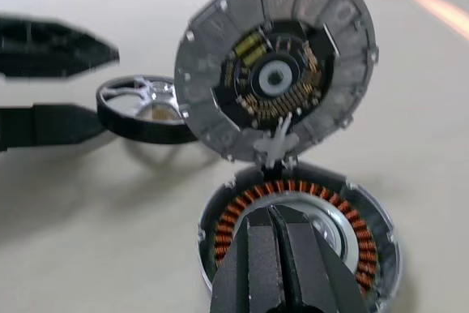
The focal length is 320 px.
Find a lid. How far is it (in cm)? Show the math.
Position in the image: (275, 63)
Edge pixels: (175, 77), (369, 77)
Span in pixels = 369 - 175 = 194 px
Real span ≈ 8.8 cm
Depth = focal length × real span / span in pixels = 320 × 8.8 / 194 = 14.5 cm
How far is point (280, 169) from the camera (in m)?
0.17
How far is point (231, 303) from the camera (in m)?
0.06
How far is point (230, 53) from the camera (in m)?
0.13
